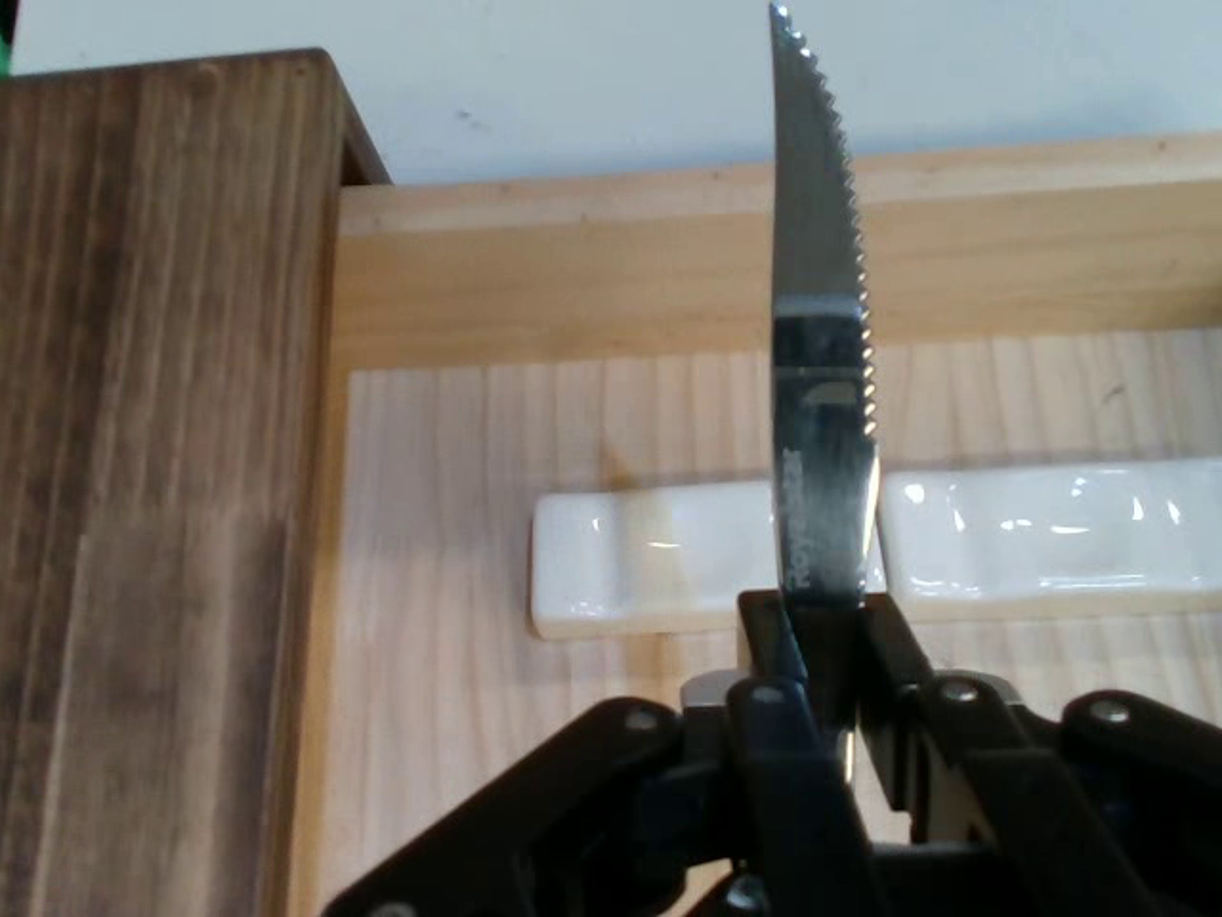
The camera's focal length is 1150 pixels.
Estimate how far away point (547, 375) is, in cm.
39.4
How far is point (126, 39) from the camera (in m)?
0.484
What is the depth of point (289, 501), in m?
0.267
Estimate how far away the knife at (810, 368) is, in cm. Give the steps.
Actual size: about 1.4 cm
Endpoints: (771, 369), (870, 367)
Size in pixels = sqrt((870 - 771)^2 + (369 - 367)^2) = 99 px
Depth = focal length * actual size / size in pixels = 1150 * 1.4 / 99 = 16.3 cm
